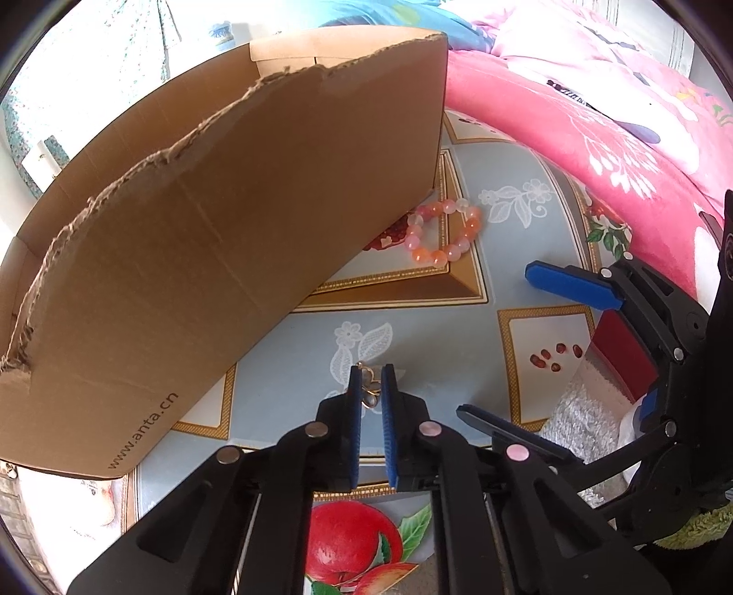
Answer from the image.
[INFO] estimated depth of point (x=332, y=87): 7 centimetres
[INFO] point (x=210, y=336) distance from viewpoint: 11 centimetres
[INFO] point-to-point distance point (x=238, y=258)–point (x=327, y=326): 6 centimetres
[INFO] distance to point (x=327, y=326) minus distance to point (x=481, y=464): 8 centimetres
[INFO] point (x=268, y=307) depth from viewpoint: 13 centimetres
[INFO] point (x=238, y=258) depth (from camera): 10 centimetres
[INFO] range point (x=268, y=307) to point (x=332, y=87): 10 centimetres
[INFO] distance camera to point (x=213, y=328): 11 centimetres
